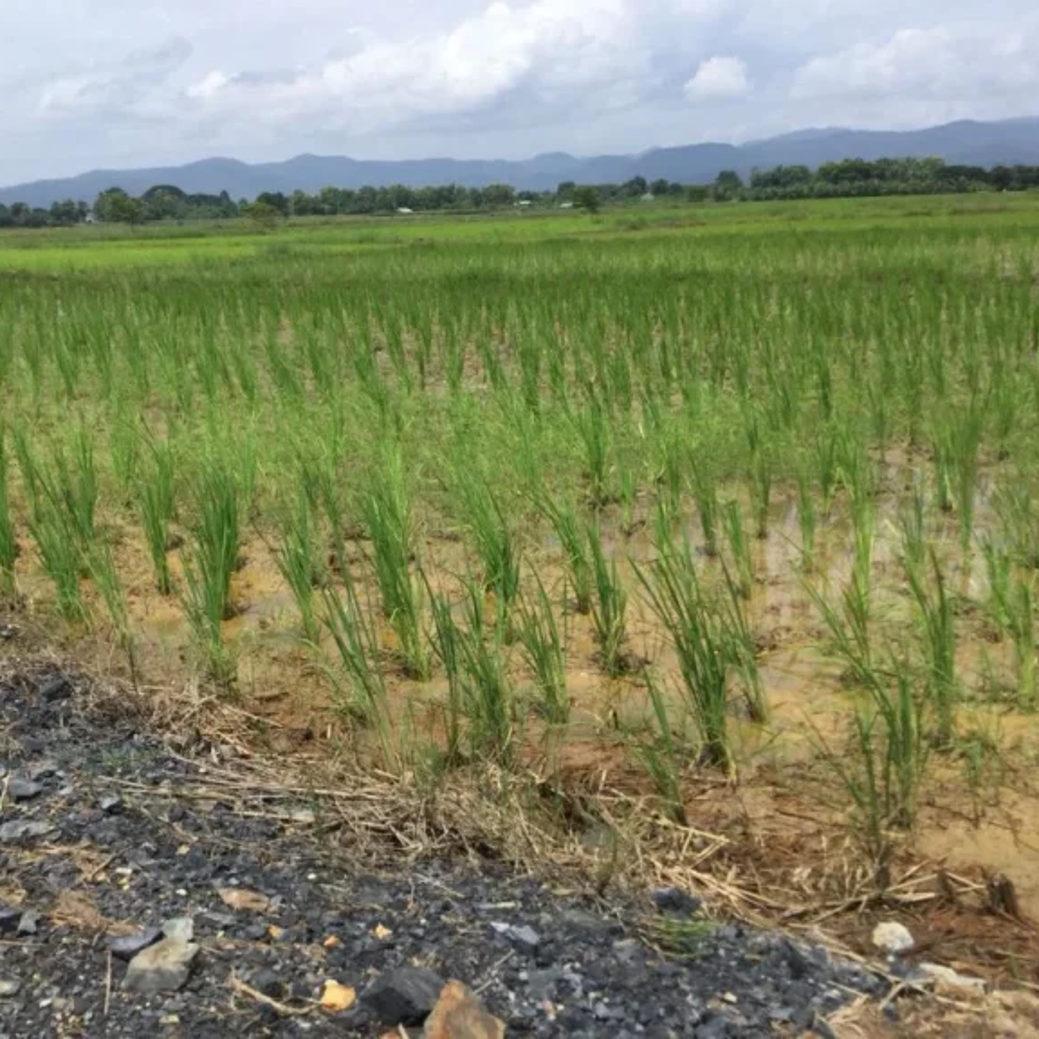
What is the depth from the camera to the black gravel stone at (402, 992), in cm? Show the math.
Opposite edges: (360, 996), (439, 996)
Physical span across the line of sight ≈ 12.4 cm
Apparent span = 439 - 360 = 79 px
Focal length ≈ 1110 px
Depth = focal length × physical span / apparent span = 1110 × 12.4 / 79 = 174.2 cm
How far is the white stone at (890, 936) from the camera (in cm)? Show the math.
Opposite edges: (870, 939), (915, 939)
Physical span across the line of sight ≈ 7.6 cm
Apparent span = 915 - 870 = 45 px
Depth = focal length × physical span / apparent span = 1110 × 7.6 / 45 = 187.5 cm
